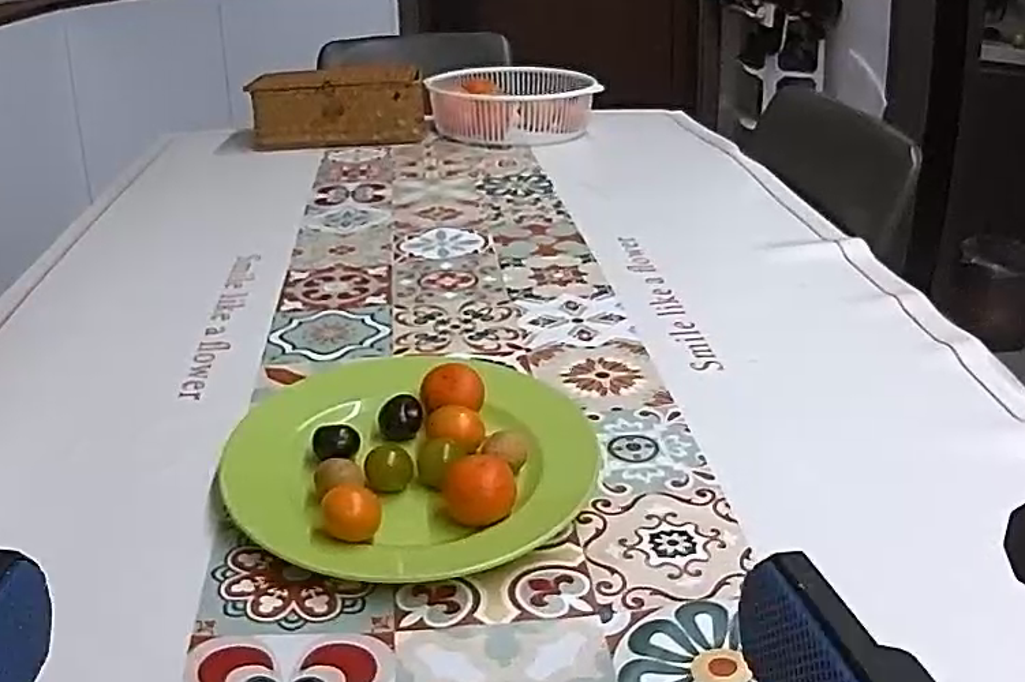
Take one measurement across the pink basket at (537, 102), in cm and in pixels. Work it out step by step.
True size ≈ 23.2 cm
Edge pixels: (431, 105), (591, 105)
Size in the image = 591 - 431 = 160 px
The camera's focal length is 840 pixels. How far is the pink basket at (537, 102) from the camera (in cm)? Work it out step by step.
Distance = focal length · true size / size in the image = 840 · 23.2 / 160 = 121.8 cm
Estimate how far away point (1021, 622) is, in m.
0.323
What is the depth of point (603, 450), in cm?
50.1
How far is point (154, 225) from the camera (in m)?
0.943
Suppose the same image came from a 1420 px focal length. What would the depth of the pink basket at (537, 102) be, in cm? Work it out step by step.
Distance = focal length · true size / size in the image = 1420 · 23.2 / 160 = 205.9 cm
